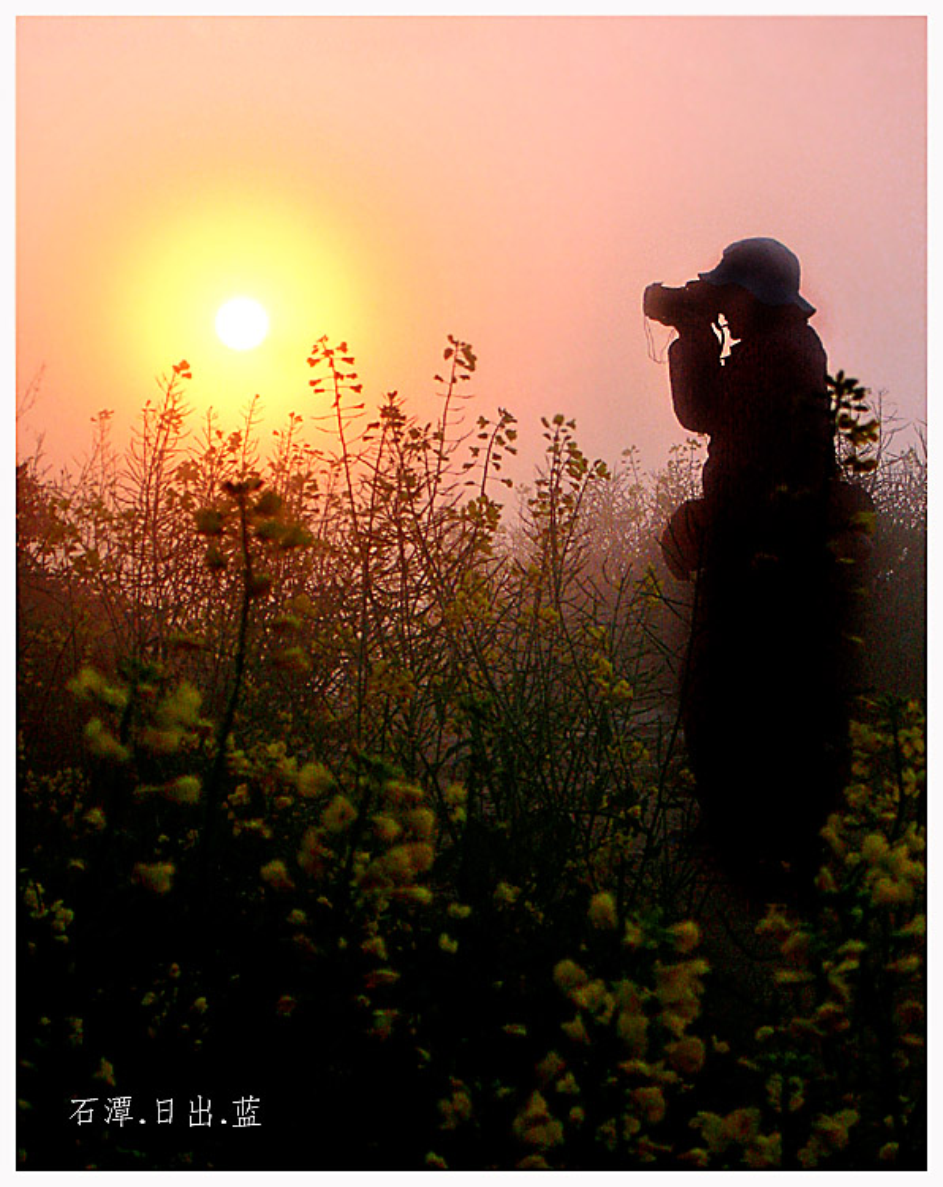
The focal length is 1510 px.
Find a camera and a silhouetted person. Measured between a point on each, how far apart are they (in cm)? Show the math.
Camera: pixel (681, 303), depth ≈ 385.8 cm
Silhouetted person: pixel (758, 557), depth ≈ 387.7 cm
Gap across the image ≈ 68.2 cm
Depth gap = 387.7 − 385.8 = 1.9 cm
Distance = √(gap across the image² + depth gap²) = √(68.2² + 1.9²) = 68.2 cm
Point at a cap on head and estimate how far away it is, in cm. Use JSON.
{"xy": [761, 273], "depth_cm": 381.8}
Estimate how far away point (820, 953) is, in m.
3.120
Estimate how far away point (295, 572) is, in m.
3.993
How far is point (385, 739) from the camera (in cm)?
377.1
